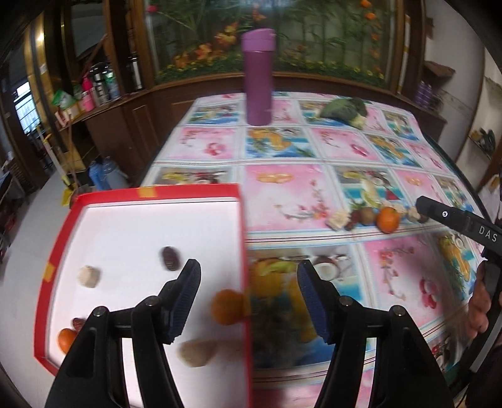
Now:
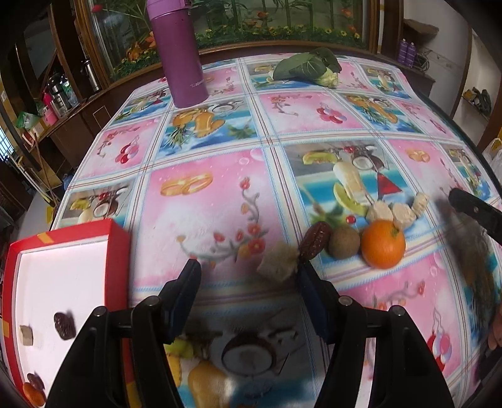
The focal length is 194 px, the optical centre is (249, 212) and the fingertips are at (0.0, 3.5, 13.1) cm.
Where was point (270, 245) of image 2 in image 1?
[331, 214]
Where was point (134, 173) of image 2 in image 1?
[229, 164]
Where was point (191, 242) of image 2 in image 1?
[285, 208]
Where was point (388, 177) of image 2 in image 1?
[392, 191]
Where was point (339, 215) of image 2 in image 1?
[364, 205]
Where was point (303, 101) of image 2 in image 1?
[341, 137]
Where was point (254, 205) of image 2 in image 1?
[319, 194]
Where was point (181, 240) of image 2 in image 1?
[278, 207]
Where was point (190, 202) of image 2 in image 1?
[280, 187]
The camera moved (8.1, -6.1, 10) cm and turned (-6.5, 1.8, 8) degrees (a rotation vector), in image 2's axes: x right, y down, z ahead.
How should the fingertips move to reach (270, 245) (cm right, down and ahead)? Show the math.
In image 1: (331, 214)
Lens distortion: small
Corrected for the turn = (331, 214) rotated by (6.5, -1.8, -8) degrees = (323, 181)
Disparity in y = 181 - 245 = -64 px
Pixels from centre = 181 - 212 = -31 px
Depth = (focal length * move down - pixels from centre * move ahead) / disparity = (194 * (-6.1) - (-31) * 10) / (-64) = (-1183.4 - (-310)) / (-64) = -873.4 / (-64) = 13.6 cm
Right of the camera = (x - centre x) * depth / focal length = (270 - 249) * 13.6 / 194 = 1.5 cm
Down from the camera = (y - centre y) * depth / focal length = (245 - 212) * 13.6 / 194 = 2.3 cm
Offset = (right, down, depth) - fingertips = (1.5, 2.3, 13.6) - (0.0, 3.5, 13.1) = (1.5, -1.2, 0.5) cm
Between the fingers? maybe
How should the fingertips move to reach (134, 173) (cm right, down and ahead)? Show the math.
In image 1: (229, 164)
Lens distortion: too large to triangulate
Depth ≈ 19.8 cm
Right of the camera ≈ -13.6 cm
Down from the camera ≈ -4.6 cm
Offset = (right, down, depth) - fingertips = (-13.6, -4.6, 19.8) - (0.0, 3.5, 13.1) = (-13.6, -8.1, 6.7) cm
Between the fingers? no
